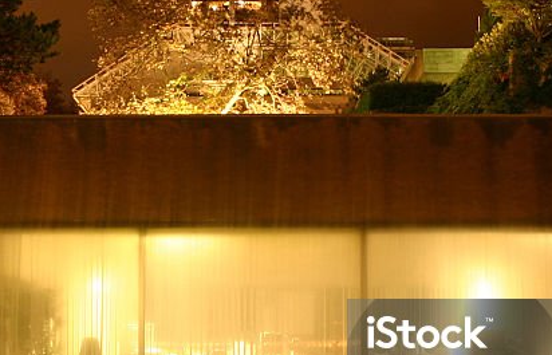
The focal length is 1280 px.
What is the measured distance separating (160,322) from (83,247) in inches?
52.8

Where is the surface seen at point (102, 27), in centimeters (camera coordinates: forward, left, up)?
(3325, 454, 392)

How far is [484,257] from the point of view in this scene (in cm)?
1599

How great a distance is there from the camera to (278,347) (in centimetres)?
1582

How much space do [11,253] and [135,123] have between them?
228 centimetres

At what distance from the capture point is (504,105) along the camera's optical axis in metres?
37.0

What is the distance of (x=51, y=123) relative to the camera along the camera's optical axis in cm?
1587

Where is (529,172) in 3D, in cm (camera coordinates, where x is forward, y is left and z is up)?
(1586, -311, 6)

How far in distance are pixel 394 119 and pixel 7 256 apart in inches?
202

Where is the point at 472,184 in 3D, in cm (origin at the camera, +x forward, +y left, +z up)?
(1583, -241, -8)

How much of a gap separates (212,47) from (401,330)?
58.6ft

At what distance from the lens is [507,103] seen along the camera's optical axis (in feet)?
122

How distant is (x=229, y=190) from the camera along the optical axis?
15.8m

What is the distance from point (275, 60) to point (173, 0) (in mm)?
3096

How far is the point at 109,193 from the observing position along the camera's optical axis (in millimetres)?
15775

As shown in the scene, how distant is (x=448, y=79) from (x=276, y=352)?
122 ft

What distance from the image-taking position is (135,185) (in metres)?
15.8

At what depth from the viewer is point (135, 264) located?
15.8 m
